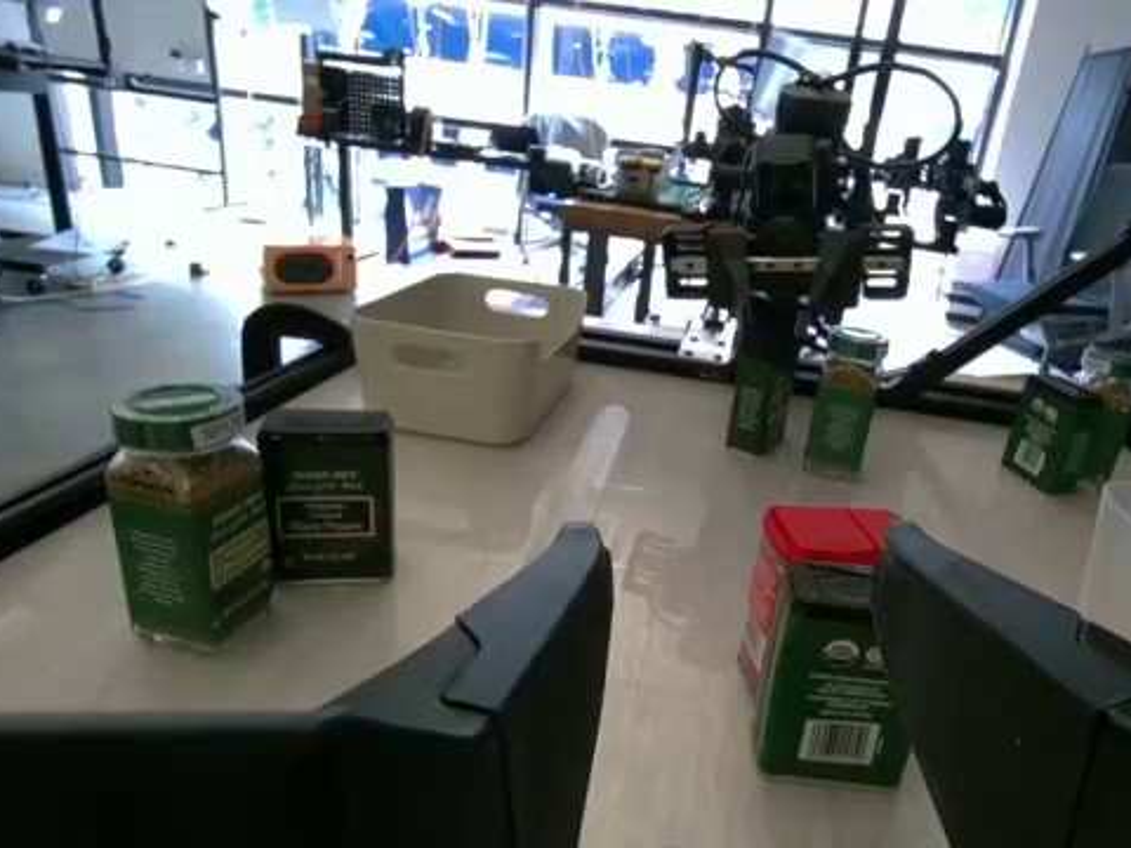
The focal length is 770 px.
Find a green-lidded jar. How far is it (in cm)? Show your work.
Location: (182, 469)
Edge pixels: (168, 385), (212, 647)
Size in pixels = √((212 − 168)² + (647 − 385)²) = 266 px
Physical size ≈ 12.6 cm
Depth = focal length × physical size / size in pixels = 770 × 12.6 / 266 = 36.5 cm
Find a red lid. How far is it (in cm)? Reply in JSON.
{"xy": [816, 533], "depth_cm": 32.3}
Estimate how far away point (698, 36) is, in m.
3.641
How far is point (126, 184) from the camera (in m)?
4.129
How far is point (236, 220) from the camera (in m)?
4.094
